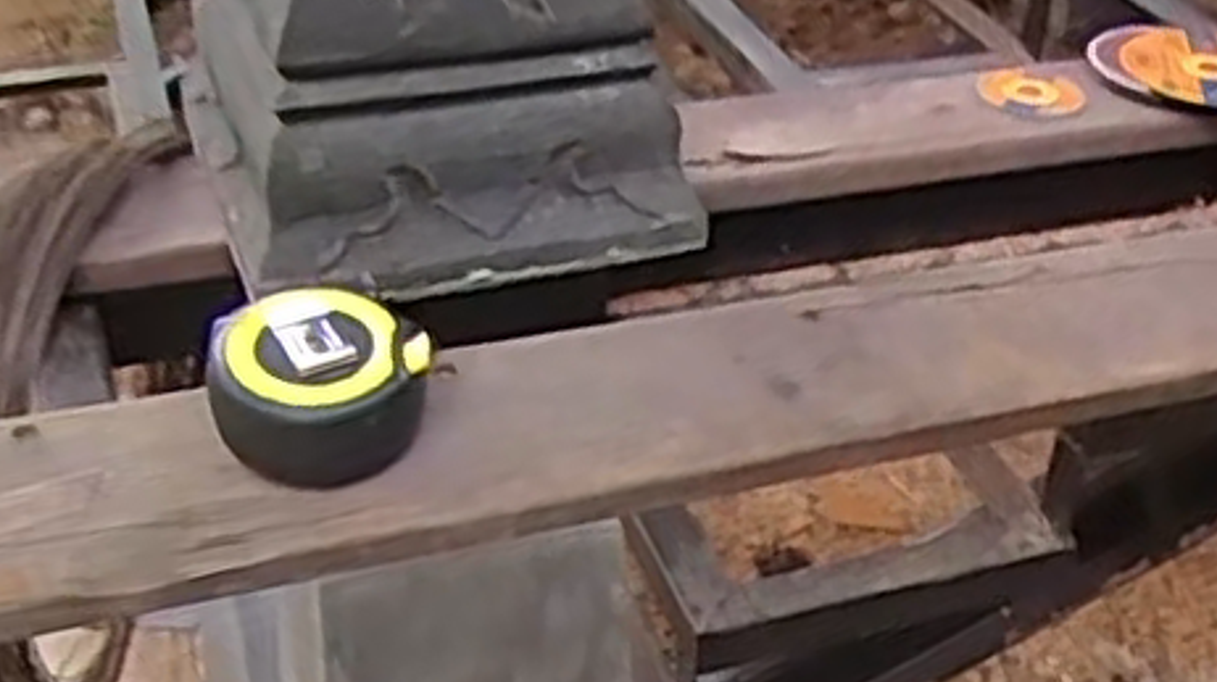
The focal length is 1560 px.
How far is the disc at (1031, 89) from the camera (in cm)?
88.3
